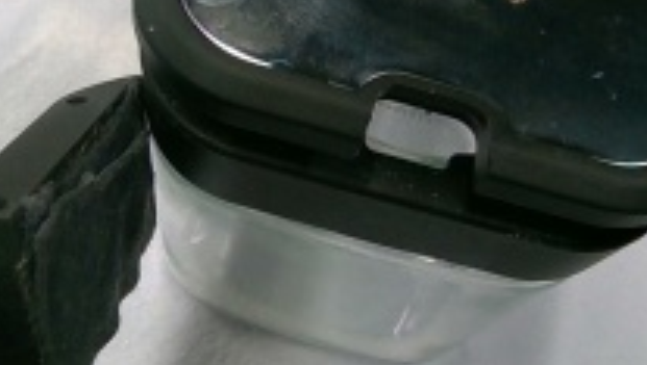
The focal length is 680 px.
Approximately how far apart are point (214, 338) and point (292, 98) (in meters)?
0.084

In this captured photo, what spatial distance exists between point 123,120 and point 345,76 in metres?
0.029

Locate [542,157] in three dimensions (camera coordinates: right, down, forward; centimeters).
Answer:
(2.9, -0.3, 8.8)

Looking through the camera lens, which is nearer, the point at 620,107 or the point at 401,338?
the point at 620,107

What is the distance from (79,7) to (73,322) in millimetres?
130

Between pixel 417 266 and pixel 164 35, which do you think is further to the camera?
pixel 417 266

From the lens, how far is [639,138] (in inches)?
3.48

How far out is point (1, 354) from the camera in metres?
0.070

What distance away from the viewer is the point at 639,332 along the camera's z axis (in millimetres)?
170

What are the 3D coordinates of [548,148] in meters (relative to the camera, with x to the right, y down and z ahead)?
(0.030, -0.005, 0.089)

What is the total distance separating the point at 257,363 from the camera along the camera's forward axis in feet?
0.498

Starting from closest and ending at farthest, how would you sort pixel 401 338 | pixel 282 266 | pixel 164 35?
pixel 164 35, pixel 282 266, pixel 401 338

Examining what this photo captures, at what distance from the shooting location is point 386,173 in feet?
0.307

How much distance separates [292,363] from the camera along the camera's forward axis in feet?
0.502

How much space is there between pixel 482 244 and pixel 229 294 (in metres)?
0.061

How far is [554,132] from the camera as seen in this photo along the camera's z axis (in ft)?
0.295

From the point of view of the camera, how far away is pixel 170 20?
7.4 centimetres

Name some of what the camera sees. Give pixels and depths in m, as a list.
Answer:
- small latch notch (423,126): 0.090 m
